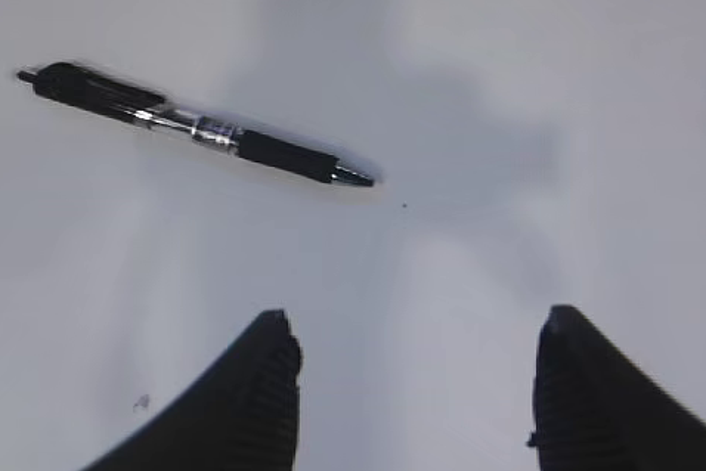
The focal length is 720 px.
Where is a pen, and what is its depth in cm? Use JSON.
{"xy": [67, 83], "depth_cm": 28.8}
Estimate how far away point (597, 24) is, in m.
0.290
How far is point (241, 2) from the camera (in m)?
0.296
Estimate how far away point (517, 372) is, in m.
0.283
